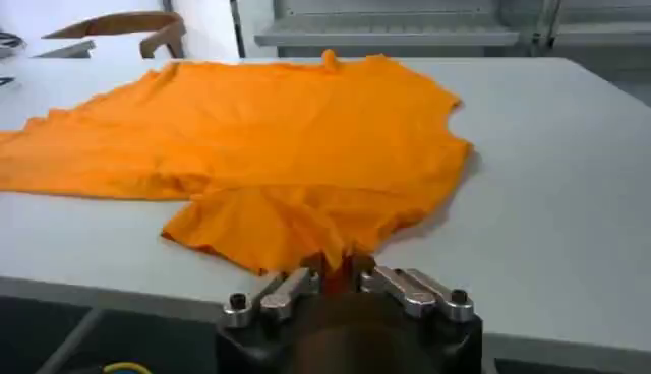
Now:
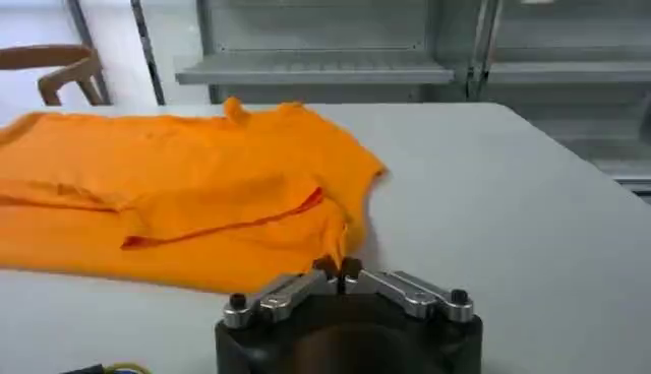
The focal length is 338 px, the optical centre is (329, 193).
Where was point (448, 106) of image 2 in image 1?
[517, 60]
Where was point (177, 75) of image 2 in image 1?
[255, 37]
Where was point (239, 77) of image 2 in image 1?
[312, 39]
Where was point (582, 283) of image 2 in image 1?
[620, 172]
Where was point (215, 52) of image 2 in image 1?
[284, 16]
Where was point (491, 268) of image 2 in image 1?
[551, 162]
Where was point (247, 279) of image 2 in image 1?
[379, 160]
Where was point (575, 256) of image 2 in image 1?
[618, 159]
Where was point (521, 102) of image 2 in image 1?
[589, 66]
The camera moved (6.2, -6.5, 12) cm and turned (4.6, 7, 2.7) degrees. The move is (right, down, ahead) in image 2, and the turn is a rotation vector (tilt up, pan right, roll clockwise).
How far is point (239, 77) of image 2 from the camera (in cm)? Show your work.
Match in image 1: (312, 39)
Lens distortion: small
With the camera's turn undone = (312, 39) rotated by (-4.6, -7, -2.7) degrees = (265, 71)
Parallax in x = 265 - 239 = 26 px
Pixels from centre = 265 - 329 = -64 px
Depth = (focal length * move right - pixels from centre * move ahead) / parallax = (338 * 6.2 - (-64) * 12) / 26 = (2095.6 - (-768)) / 26 = 2863.6 / 26 = 110.1 cm
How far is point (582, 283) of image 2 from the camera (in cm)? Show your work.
Match in image 1: (620, 172)
Lens distortion: small
With the camera's turn undone = (620, 172) rotated by (-4.6, -7, -2.7) degrees = (553, 188)
Parallax in y = 188 - 283 = -95 px
Pixels from centre = 188 - 193 = -5 px
Depth = (focal length * move down - pixels from centre * move ahead) / parallax = (338 * (-6.5) - (-5) * 12) / (-95) = (-2197 - (-60)) / (-95) = -2137 / (-95) = 22.5 cm
